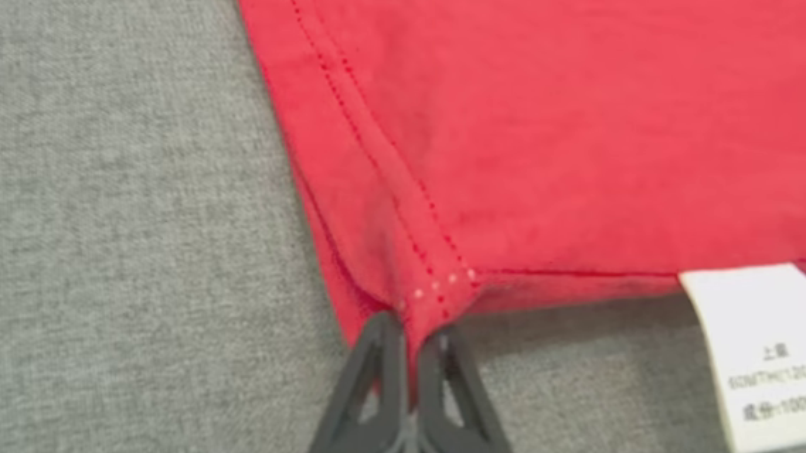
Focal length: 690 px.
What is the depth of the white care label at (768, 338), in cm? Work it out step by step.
Real span ~ 3.1 cm
Opposite edges: (749, 268), (799, 445)
Span in pixels = sqrt((799 - 749)**2 + (445 - 268)**2) = 184 px
Depth = focal length * real span / span in pixels = 690 * 3.1 / 184 = 11.6 cm
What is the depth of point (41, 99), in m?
0.132
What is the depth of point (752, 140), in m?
0.158
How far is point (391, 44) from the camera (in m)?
0.154
